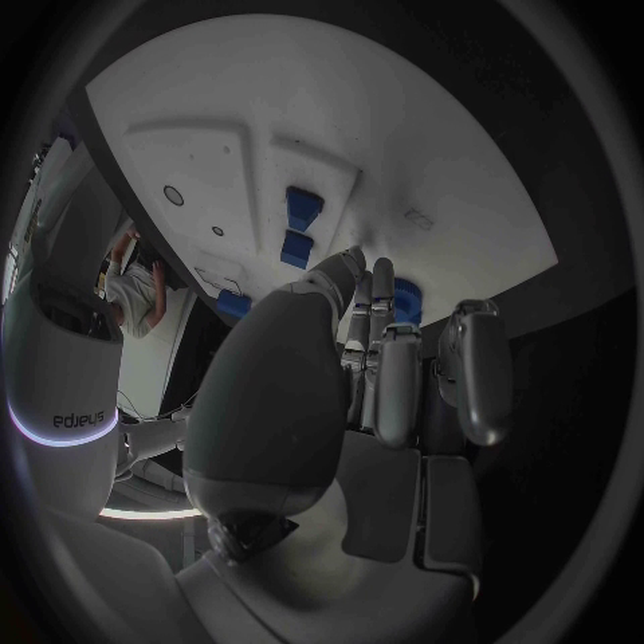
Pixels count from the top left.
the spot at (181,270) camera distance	11in.
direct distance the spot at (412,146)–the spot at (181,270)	16in.
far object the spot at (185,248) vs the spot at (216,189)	The spot at (185,248).
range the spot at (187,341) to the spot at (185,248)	77in.
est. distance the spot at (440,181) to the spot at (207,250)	10in.
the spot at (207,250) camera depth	8in.
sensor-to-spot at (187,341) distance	65in.
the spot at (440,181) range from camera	3in.
